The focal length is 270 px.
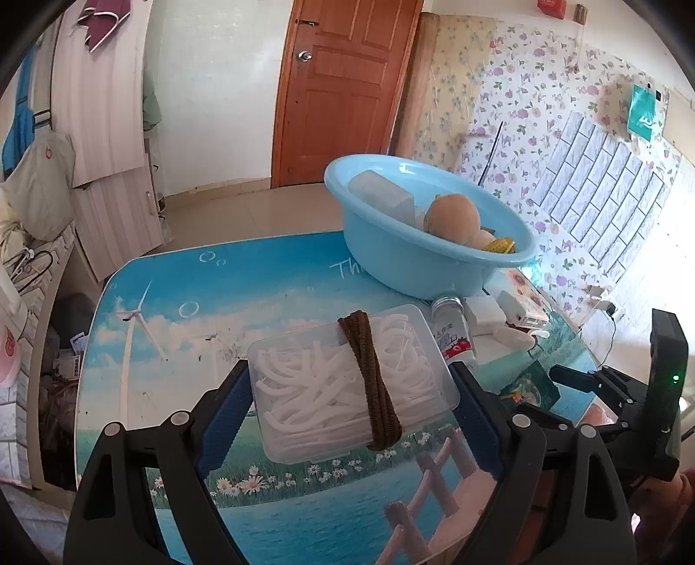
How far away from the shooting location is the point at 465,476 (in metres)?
0.147

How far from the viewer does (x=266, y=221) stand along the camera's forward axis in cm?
132.8

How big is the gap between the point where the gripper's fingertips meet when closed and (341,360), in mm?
27

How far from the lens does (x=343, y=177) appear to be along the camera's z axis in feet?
0.928

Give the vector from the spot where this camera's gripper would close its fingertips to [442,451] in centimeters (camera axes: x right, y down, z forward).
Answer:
(6.9, 8.3, 3.2)

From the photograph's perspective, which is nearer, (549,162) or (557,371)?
(557,371)

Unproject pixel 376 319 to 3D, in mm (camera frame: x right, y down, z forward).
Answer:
(12, 12, 115)

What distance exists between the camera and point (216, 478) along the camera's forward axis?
12.4cm

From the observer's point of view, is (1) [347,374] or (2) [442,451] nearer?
(1) [347,374]

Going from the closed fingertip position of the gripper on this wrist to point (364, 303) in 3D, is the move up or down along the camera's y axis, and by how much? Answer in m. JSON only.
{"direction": "up", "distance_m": 0.023}

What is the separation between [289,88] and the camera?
117.9 cm

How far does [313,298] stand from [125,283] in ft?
0.729

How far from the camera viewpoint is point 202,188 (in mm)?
1338

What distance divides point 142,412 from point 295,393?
15.1cm

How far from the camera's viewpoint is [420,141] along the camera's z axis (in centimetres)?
165.1

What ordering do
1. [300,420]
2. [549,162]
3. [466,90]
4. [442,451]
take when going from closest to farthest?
[300,420] → [442,451] → [549,162] → [466,90]

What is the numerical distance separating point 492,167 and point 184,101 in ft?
5.725

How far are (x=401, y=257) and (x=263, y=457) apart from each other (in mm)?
192

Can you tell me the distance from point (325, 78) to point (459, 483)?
1.789m

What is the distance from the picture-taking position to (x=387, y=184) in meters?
0.212

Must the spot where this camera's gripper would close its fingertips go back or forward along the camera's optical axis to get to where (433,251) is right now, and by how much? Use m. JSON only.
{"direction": "forward", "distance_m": 0.073}

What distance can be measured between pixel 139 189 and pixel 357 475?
1.030m

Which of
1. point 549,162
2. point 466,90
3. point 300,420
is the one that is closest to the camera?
point 300,420

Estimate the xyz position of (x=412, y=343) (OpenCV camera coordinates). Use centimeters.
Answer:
(2.7, 2.2, 11.0)

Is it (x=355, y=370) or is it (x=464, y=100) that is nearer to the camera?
(x=355, y=370)

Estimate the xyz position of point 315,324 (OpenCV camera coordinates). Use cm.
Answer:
(-2.9, 3.0, 23.4)

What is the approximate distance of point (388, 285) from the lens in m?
0.273
